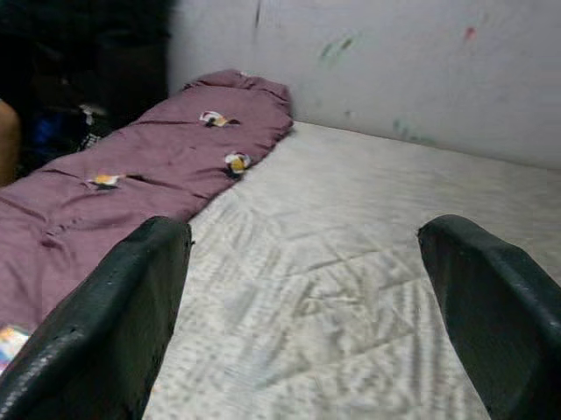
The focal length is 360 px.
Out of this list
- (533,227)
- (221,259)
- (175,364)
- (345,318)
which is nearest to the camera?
(175,364)

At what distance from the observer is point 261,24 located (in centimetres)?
128.8

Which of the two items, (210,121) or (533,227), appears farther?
(210,121)

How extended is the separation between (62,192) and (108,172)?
0.376 ft

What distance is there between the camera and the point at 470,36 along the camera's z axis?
111.9 cm

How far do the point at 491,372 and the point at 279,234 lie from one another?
67.6 centimetres

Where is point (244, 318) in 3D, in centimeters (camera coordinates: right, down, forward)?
(-5.7, 17.1, 55.2)

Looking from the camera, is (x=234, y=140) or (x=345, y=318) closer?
(x=345, y=318)

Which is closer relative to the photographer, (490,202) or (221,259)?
(221,259)

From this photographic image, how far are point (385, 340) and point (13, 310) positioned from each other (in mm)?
524

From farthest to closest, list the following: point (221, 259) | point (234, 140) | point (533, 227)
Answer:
point (234, 140) → point (533, 227) → point (221, 259)

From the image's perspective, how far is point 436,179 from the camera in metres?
1.042

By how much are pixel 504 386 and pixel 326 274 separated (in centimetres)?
59.4

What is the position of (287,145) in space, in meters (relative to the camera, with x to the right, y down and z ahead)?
(0.021, -0.198, 1.164)

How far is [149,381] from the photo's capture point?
7.6cm

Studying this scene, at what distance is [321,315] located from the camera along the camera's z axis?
0.572 meters

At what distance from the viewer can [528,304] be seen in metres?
0.062

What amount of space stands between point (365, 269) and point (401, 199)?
32.2 cm

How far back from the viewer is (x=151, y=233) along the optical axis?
0.085 m

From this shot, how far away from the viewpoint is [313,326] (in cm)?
55.1

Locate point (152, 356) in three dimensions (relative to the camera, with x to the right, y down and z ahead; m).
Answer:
(-0.027, 0.032, 0.077)

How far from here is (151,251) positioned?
75 millimetres

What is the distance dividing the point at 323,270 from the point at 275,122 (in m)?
0.674
